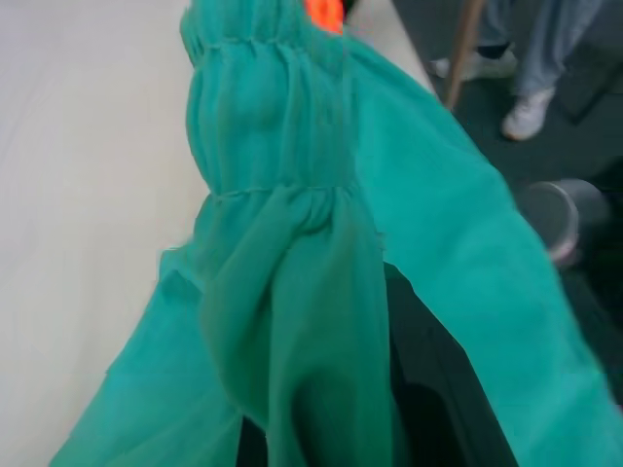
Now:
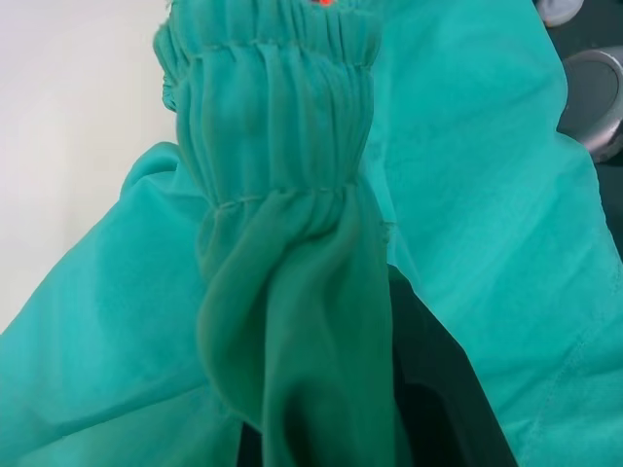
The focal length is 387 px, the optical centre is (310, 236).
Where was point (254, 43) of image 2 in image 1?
moved
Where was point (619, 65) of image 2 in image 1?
[567, 196]
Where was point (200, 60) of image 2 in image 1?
moved
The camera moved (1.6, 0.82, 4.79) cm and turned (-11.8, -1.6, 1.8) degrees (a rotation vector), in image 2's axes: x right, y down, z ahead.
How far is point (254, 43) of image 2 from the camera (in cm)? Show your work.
Match in image 1: it moved, so can't triangulate
Depth ≈ 6.4 cm
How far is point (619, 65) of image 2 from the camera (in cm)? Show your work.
Match in image 1: (567, 196)
Lens distortion: too large to triangulate
Depth ≈ 27.5 cm
